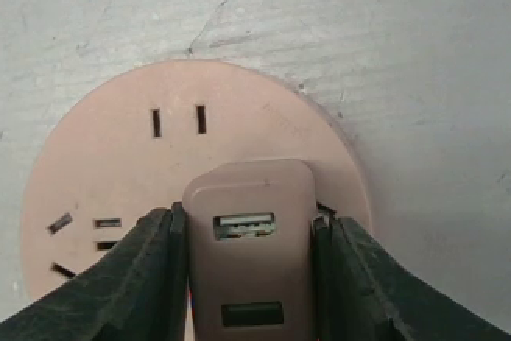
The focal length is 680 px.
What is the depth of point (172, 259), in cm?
12.9
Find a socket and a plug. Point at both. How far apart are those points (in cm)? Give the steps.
Socket: pixel (179, 119), depth: about 18.4 cm
Plug: pixel (248, 201), depth: about 13.5 cm
Difference in the image plane: about 2.7 cm
Depth difference = 18.4 - 13.5 = 4.9 cm
Straight-line distance = sqrt(difference in the image plane^2 + depth difference^2) = sqrt(2.7^2 + 4.9^2) = 5.6 cm
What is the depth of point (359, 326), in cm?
9.7
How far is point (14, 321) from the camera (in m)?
0.09
